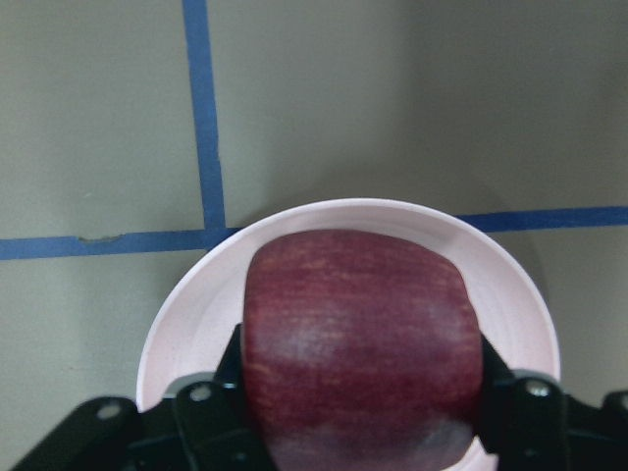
[request] Kindly provide the distance between point <453, 254> and point <127, 92>. [centimeters] No need to be exact. Answer in JSON.
[reply] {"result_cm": 16}
[request] So how far is point <458, 319> from point <265, 273>? [centimeters] No need to be exact. Answer in JSON.
[reply] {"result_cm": 5}
[request] Does point <127, 92> appear closer to the camera than point <458, 319> in this picture? Answer in JSON.
[reply] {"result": false}
[request] What depth would a depth sensor at the camera report for point <537, 62>? [centimeters] No need to be exact. Answer in JSON.
[reply] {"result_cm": 20}
[request] What's the camera depth reading for point <453, 254>? [centimeters] No need to be exact. Answer in JSON.
[reply] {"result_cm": 21}
